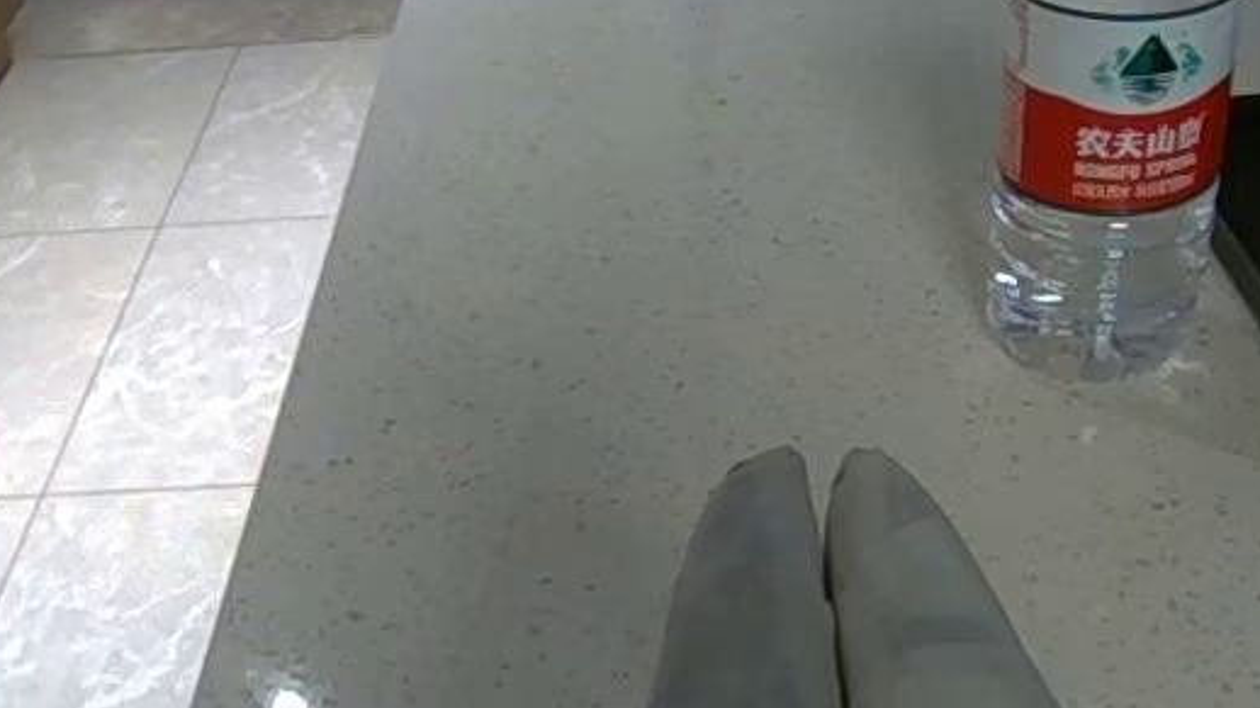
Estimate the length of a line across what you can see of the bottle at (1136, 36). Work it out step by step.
Real size ≈ 6.1 cm
Opposite edges: (1009, 27), (1235, 43)
Size in pixels = √((1235 − 1009)² + (43 − 27)²) = 227 px
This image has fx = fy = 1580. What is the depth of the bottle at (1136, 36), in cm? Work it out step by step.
Depth = focal length × real size / size in pixels = 1580 × 6.1 / 227 = 42.5 cm
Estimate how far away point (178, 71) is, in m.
2.985
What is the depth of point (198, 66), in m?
3.001
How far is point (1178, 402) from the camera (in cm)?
49.6
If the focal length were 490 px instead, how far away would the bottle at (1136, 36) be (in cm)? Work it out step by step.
Depth = focal length × real size / size in pixels = 490 × 6.1 / 227 = 13.2 cm
